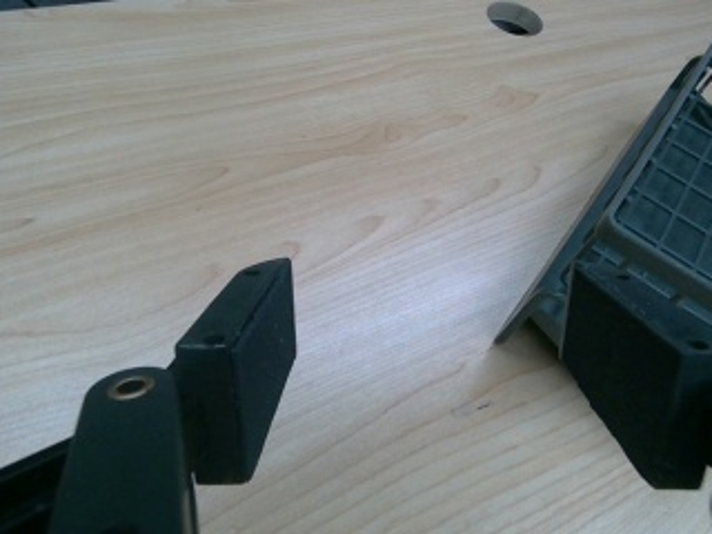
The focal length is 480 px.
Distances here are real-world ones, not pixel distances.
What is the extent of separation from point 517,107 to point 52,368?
32.0 cm

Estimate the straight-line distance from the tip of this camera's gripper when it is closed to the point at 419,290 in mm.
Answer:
142

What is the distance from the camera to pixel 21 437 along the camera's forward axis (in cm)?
19.7

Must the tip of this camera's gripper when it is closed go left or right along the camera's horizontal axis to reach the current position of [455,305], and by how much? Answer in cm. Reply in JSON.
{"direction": "right", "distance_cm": 3.6}

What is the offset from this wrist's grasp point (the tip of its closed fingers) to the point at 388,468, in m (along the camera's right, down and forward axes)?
(-0.002, 0.079, 0.094)

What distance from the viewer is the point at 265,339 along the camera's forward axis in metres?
0.081

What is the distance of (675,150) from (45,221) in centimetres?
36.2

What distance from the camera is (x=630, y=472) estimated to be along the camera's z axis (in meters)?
0.214

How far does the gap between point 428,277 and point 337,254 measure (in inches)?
1.98

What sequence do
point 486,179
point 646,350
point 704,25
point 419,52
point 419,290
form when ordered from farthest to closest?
point 704,25, point 419,52, point 486,179, point 419,290, point 646,350

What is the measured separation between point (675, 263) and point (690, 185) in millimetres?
176

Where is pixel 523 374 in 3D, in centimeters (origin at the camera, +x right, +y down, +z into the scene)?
(8.3, 5.4, 23.5)

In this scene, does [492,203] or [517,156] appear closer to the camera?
[492,203]

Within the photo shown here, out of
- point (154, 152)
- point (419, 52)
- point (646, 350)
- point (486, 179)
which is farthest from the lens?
point (419, 52)

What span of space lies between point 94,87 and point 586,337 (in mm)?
318

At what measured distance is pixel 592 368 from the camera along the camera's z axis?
0.280ft

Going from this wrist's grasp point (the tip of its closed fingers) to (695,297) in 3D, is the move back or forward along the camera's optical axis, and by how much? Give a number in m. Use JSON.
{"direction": "forward", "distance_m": 0.030}

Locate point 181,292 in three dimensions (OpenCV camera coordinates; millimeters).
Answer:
(-84, 12, 237)

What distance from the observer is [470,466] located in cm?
21.0

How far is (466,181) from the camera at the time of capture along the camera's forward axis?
0.977ft

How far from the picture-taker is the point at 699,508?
8.18 inches

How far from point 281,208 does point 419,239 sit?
0.258ft

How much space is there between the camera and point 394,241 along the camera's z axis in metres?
0.268

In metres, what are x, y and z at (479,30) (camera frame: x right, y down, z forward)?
(0.101, -0.194, 0.388)

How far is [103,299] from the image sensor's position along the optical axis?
0.231 m

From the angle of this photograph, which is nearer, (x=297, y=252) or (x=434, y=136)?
(x=297, y=252)

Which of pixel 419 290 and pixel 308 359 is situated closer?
pixel 308 359
